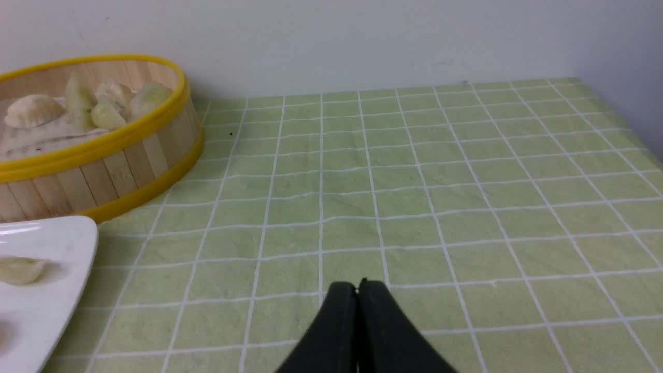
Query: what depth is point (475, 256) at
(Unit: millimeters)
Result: About 346mm.
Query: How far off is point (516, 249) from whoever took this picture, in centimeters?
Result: About 35.0cm.
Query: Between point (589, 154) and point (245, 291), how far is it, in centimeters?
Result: About 34.2cm.
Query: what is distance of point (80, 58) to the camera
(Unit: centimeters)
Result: About 55.9cm.
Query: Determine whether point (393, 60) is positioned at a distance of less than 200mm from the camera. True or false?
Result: False.
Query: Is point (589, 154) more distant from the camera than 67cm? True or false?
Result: False.
